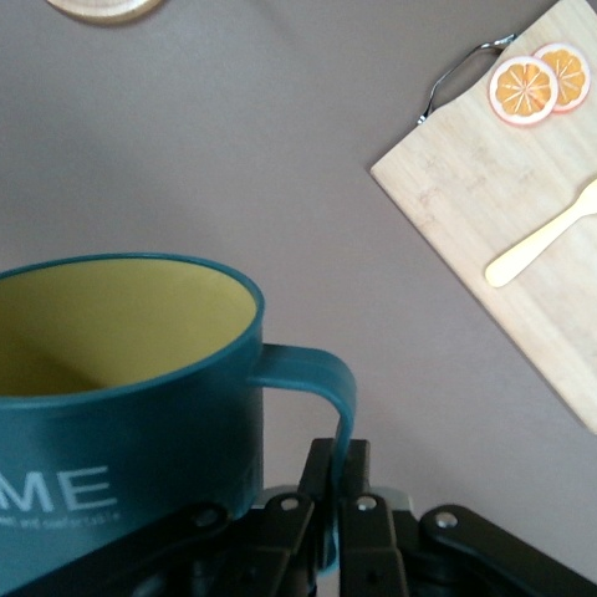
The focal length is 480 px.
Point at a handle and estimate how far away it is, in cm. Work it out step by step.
Pixel: (513, 261)
Opposite edges: (488, 280), (580, 214)
Size in the image = sqrt((580 - 488)^2 + (280 - 214)^2) = 113 px
True size: about 10.1 cm
Depth = focal length * true size / size in the image = 480 * 10.1 / 113 = 42.9 cm
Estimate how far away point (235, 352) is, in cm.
11.6
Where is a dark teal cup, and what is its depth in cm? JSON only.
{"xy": [121, 367], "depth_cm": 16.7}
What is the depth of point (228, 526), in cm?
11.1
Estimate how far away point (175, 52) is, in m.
0.41
